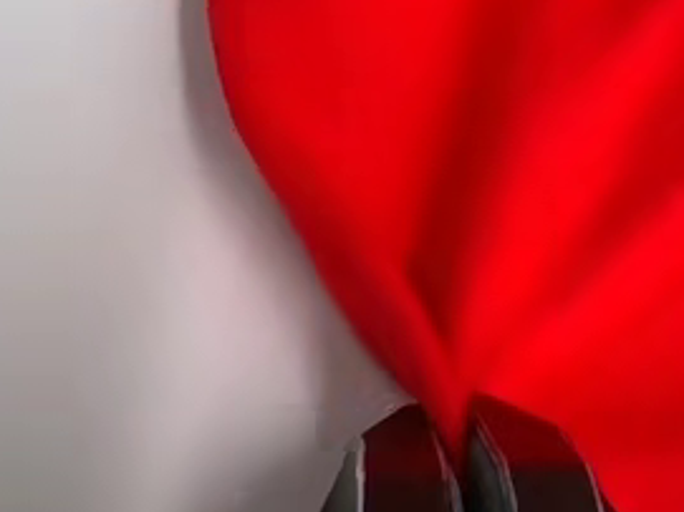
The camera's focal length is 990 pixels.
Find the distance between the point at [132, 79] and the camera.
Approximately 10.6 centimeters.
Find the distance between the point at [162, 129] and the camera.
Approximately 10.5 centimeters.
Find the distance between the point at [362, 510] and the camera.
Approximately 7.0 centimeters.
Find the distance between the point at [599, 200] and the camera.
Approximately 10.1 centimeters.
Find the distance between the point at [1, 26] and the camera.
Approximately 10.5 centimeters.
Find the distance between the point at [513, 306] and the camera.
Approximately 9.5 centimeters.
